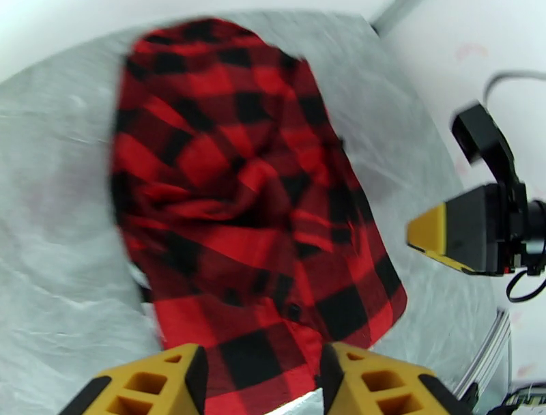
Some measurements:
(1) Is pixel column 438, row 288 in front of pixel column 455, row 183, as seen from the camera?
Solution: Yes
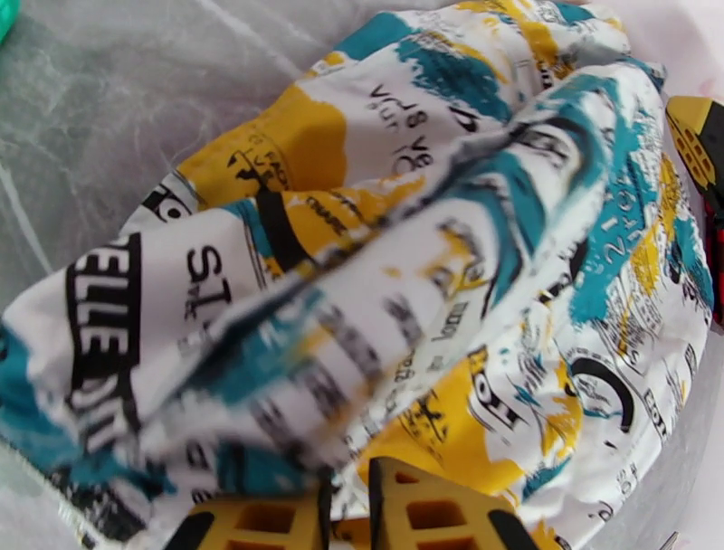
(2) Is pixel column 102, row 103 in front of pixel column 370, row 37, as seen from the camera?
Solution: Yes
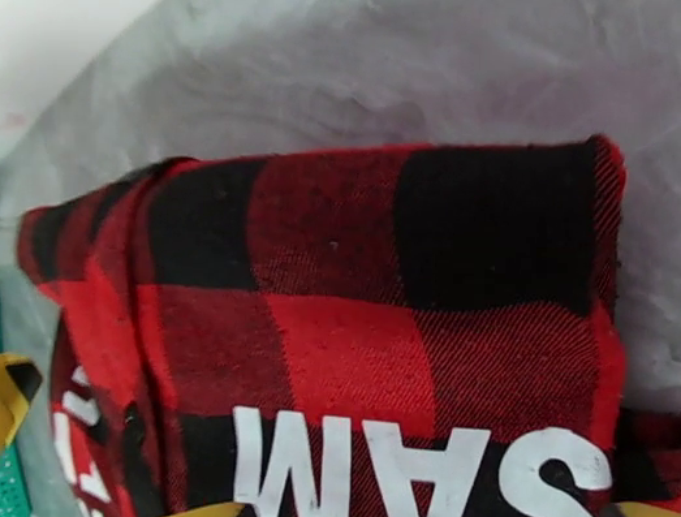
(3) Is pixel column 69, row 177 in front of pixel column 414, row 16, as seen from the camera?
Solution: No
